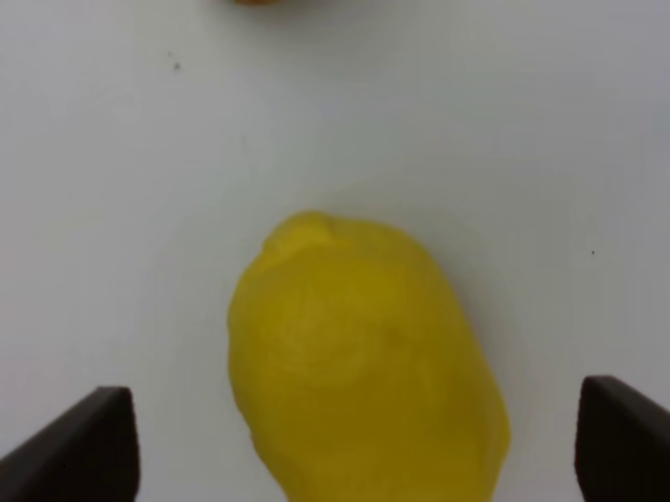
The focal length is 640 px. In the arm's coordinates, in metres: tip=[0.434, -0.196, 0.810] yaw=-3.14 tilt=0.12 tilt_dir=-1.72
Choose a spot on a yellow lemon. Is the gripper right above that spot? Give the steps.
Yellow lemon: pixel (369, 397)
Where the gripper would land: (344, 369)
Error right in the image ≈ 0.005 m
Error up in the image ≈ -0.007 m
Image right, in the arm's axes = (cos(yaw), sin(yaw)) = (cos(-3.14), sin(-3.14)) = (-1.000, -0.002)
Image up, in the arm's axes = (-sin(yaw), cos(yaw)) = (0.002, -1.000)
Move = error right × image right + error up × image up = 0.005 × (-1.000, -0.002) + (-0.007) × (0.002, -1.000) = (-0.005, 0.007) m
New position = tip + move = (0.434, -0.196) + (-0.005, 0.007) = (0.429, -0.189) m
Length of the move = √((-0.005)² + 0.007²) = 0.009 m
Lined up (within 0.02 m)? 0.009 < 0.02, so yes
